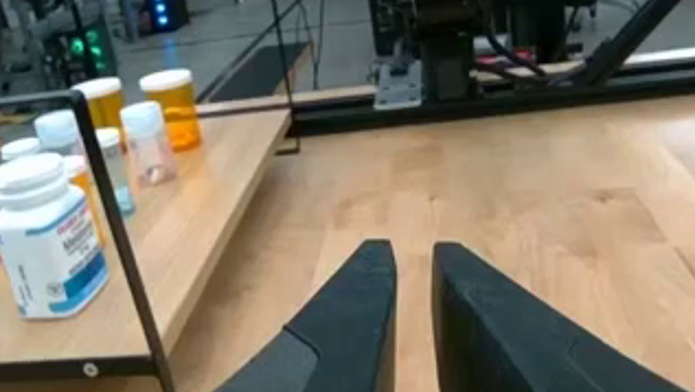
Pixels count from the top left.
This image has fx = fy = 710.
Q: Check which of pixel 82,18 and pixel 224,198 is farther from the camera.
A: Pixel 82,18.
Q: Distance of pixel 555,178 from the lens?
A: 22.6 inches.
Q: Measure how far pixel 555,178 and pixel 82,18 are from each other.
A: 177.7 inches.
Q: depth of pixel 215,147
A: 24.8 inches.
